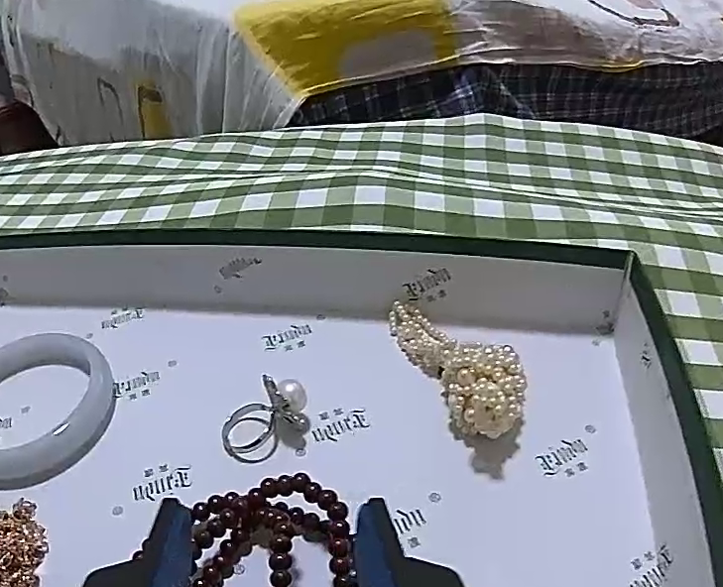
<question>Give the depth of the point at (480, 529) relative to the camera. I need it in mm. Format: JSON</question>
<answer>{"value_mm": 160}</answer>
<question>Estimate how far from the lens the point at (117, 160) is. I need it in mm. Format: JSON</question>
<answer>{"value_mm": 393}</answer>
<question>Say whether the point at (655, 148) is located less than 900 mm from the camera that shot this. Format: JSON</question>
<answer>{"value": true}</answer>
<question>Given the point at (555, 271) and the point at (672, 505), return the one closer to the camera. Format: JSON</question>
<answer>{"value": "point at (672, 505)"}</answer>
